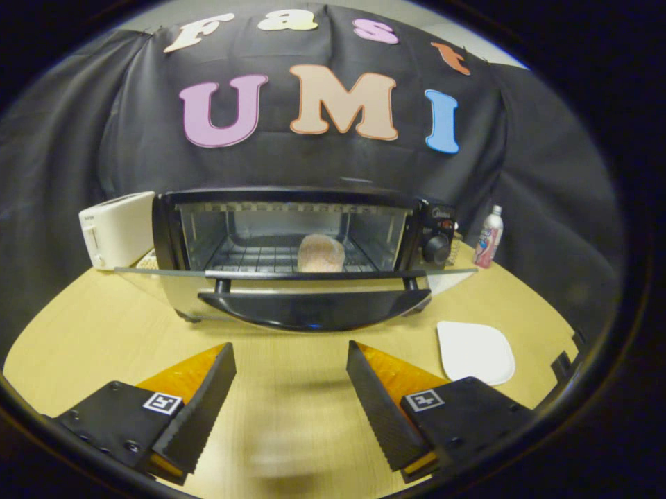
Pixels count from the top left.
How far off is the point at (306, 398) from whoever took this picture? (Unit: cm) 18.4 cm
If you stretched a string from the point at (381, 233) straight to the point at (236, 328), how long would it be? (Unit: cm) 24.9 cm
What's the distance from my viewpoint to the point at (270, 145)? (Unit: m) 0.585 m
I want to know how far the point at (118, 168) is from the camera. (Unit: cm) 46.8 cm
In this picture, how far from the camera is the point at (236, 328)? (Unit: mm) 269 mm
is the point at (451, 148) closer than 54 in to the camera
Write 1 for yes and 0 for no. 1
